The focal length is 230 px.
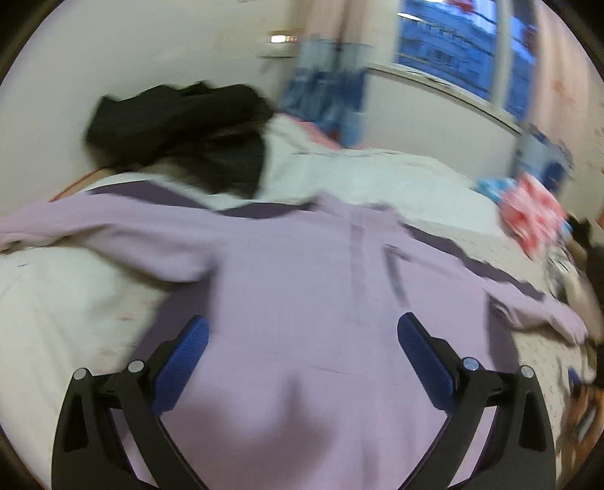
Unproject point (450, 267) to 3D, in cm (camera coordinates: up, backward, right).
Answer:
(-2.5, -40.6, 30.0)

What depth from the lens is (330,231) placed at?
45.7 centimetres

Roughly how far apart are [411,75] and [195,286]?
1.186 meters

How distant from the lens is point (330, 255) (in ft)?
1.342

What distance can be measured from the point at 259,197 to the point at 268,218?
0.647ft

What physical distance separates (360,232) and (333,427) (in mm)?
379

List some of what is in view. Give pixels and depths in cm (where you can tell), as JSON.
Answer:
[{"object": "window", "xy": [452, 45]}, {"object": "red-and-white patterned cloth", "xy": [532, 212]}, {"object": "bed", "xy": [378, 177], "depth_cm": 74.5}, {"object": "lilac garment", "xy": [286, 271], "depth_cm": 35.7}]

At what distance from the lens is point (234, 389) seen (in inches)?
8.12

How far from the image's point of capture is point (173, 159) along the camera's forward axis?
0.508m

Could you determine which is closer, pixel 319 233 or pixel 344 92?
pixel 319 233

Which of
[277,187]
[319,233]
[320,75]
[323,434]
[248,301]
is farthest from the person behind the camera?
[320,75]

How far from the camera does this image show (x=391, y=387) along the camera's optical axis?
0.218 meters

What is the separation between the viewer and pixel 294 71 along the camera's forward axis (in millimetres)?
756

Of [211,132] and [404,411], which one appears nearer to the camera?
[404,411]

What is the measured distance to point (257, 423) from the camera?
179mm

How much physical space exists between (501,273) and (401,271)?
0.244 meters

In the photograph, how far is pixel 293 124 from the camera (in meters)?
0.802

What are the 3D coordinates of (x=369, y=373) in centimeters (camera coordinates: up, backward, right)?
(-13.5, -23.3, 7.5)
